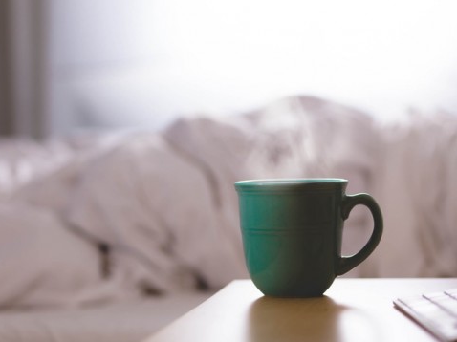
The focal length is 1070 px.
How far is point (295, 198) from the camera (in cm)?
87.3
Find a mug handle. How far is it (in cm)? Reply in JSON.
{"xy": [374, 236], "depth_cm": 90.4}
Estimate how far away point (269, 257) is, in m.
0.884
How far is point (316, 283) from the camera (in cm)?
88.2
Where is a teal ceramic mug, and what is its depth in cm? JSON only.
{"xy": [300, 232], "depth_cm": 87.5}
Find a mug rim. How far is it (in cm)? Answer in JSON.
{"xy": [288, 182], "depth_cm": 88.3}
